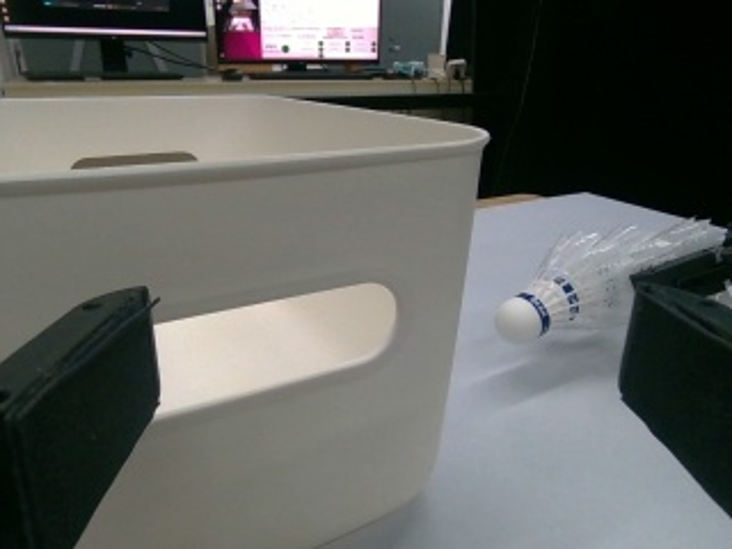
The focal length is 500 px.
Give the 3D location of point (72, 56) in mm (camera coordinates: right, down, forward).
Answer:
(-1131, -841, 1831)

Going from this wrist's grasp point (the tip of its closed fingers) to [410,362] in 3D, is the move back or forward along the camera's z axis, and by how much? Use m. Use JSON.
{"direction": "forward", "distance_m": 0.051}

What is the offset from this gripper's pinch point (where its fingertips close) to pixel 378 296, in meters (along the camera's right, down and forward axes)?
(0.003, 0.003, 0.136)

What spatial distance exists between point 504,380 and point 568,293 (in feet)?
0.202

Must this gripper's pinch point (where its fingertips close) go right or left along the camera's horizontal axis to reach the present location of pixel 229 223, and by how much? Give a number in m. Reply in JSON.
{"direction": "left", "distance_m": 0.034}

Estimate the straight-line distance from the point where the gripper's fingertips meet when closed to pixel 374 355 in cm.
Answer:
4.4

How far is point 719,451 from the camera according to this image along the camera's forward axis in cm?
7.6

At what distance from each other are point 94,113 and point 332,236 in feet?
0.844

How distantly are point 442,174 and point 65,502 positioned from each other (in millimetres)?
116

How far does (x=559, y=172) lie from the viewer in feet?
4.869

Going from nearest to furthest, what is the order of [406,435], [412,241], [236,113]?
[412,241] < [406,435] < [236,113]

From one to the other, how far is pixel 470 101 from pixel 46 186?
157.4 centimetres

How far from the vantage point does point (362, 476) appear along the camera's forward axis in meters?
0.175

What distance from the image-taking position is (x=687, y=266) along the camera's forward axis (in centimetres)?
27.2

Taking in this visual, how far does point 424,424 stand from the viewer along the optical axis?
184 millimetres

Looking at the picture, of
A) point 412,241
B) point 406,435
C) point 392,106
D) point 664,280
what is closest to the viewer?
point 412,241

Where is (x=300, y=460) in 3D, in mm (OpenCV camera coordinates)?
(-21, 59, 156)

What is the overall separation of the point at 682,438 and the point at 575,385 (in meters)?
0.223

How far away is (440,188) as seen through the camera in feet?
0.470

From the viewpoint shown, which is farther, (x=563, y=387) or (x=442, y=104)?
(x=442, y=104)

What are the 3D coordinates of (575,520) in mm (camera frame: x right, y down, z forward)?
(84, 99, 204)

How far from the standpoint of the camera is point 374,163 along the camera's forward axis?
0.127 m

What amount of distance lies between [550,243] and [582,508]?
13.77 inches

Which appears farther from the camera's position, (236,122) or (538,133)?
(538,133)

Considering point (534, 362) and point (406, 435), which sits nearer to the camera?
point (406, 435)

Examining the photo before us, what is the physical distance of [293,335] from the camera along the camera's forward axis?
315mm

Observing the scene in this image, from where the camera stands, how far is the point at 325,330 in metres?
0.303
